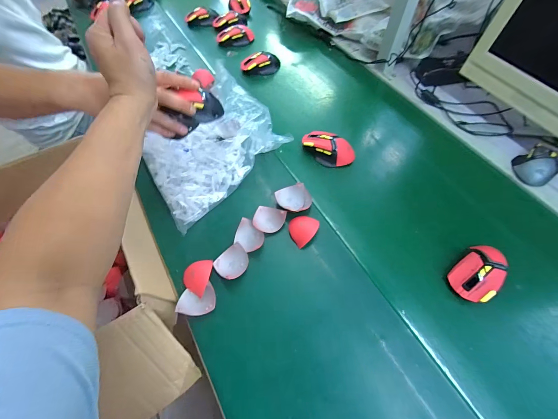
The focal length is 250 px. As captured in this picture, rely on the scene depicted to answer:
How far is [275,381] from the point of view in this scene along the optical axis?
0.374 metres

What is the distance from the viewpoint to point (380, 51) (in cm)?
70.2

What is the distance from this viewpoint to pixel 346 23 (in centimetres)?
81.7

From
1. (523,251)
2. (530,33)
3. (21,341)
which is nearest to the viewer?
(21,341)

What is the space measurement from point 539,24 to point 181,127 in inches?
35.32

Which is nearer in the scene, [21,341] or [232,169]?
[21,341]

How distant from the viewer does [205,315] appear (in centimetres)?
40.4

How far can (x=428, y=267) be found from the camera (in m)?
0.457

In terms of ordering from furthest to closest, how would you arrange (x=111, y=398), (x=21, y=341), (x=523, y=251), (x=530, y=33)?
(x=530, y=33) > (x=523, y=251) > (x=111, y=398) > (x=21, y=341)

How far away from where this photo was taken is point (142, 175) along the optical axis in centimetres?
53.4

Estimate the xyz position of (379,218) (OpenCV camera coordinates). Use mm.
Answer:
(216, 18, 539)

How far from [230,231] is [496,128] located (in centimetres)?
69.4

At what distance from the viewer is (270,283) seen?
435mm

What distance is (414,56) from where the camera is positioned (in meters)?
0.715

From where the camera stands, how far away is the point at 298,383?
0.373m

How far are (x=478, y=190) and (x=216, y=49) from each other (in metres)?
0.821

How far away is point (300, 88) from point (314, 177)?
0.289 meters

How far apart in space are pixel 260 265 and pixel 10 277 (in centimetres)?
30.9

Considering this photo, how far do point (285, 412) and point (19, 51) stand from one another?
948mm

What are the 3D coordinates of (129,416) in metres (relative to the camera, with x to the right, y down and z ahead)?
(-0.214, 0.297, 0.362)

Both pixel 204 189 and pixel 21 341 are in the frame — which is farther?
pixel 204 189

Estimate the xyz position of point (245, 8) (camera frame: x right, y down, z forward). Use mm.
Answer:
(-118, -715, 899)
